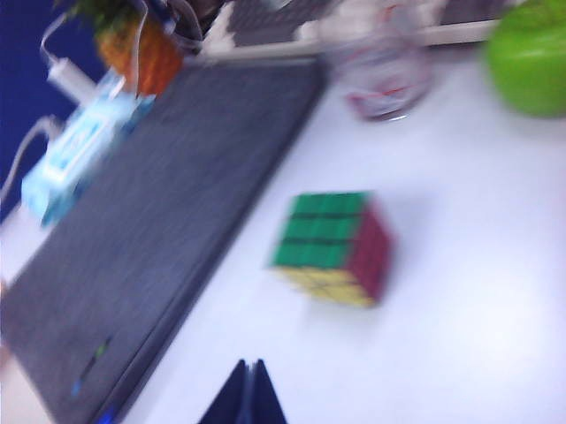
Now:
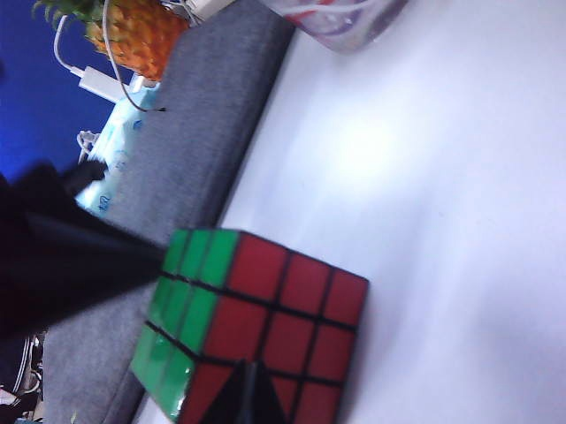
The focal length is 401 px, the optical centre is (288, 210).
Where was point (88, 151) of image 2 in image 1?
[55, 137]
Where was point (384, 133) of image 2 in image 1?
[400, 165]
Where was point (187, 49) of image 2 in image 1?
[201, 80]
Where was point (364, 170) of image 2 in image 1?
[388, 182]
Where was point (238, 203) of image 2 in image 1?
[273, 196]
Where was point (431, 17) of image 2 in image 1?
[426, 113]
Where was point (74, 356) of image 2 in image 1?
[71, 309]
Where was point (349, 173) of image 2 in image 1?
[377, 183]
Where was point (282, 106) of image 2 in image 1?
[312, 139]
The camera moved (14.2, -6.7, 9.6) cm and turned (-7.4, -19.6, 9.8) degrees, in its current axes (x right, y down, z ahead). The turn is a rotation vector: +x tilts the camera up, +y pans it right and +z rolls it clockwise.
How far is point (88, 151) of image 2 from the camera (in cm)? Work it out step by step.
Match in image 1: (55, 137)
Lens distortion: small
With the camera's turn undone = (55, 137) rotated by (7.4, 19.6, -9.8) degrees = (198, 121)
Parallax in x = 198 - 88 = 110 px
Pixels from centre = 198 - 288 = -90 px
Depth = (focal length * move right - pixels from centre * move ahead) / parallax = (401 * 14.2 - (-90) * 9.6) / 110 = (5694.2 - (-864)) / 110 = 6558.2 / 110 = 59.6 cm
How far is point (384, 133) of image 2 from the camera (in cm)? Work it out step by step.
Match in image 1: (400, 165)
Lens distortion: small
With the camera's turn undone = (400, 165) rotated by (7.4, 19.6, -9.8) degrees = (559, 62)
Parallax in x = 559 - 384 = 175 px
Pixels from centre = 559 - 288 = 271 px
Depth = (focal length * move right - pixels from centre * move ahead) / parallax = (401 * 14.2 - 271 * 9.6) / 175 = (5694.2 - 2601.6) / 175 = 3092.6 / 175 = 17.7 cm
